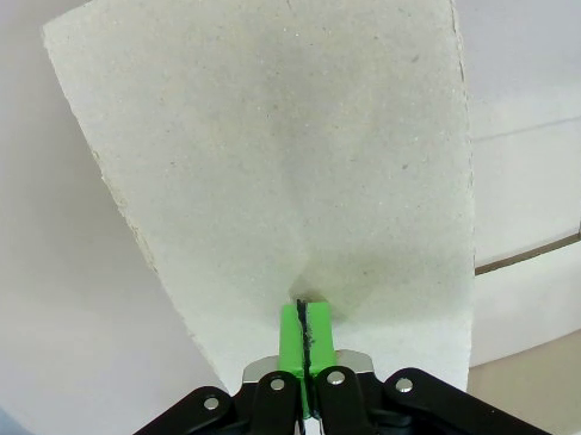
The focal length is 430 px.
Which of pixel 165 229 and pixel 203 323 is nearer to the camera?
pixel 165 229

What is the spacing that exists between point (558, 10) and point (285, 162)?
182 millimetres

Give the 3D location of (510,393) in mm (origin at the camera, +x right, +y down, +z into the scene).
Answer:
(185, 148, 310)

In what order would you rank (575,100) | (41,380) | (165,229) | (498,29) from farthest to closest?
(41,380) > (575,100) > (498,29) > (165,229)

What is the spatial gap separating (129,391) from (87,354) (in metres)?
0.059

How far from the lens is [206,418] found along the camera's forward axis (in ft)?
0.297

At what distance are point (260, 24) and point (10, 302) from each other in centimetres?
31.7

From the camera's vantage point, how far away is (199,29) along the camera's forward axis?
0.101 m

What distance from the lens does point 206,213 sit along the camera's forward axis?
0.440 feet

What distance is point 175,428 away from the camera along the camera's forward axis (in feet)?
0.287

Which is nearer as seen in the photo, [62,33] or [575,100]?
[62,33]

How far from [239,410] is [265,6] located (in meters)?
0.099

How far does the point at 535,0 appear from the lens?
0.178 m

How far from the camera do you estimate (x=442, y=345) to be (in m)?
0.164

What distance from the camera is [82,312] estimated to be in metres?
0.297

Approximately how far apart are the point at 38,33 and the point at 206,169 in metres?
0.145

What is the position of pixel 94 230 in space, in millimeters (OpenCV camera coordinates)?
(-123, 9, 254)

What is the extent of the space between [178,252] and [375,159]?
2.86 inches

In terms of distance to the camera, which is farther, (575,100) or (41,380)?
(41,380)

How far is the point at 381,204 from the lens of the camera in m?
0.128

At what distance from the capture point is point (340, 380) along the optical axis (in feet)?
0.334

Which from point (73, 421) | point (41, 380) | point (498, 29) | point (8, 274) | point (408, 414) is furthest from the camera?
point (73, 421)

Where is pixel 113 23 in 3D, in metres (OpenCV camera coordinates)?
(-0.046, -0.051, 0.099)
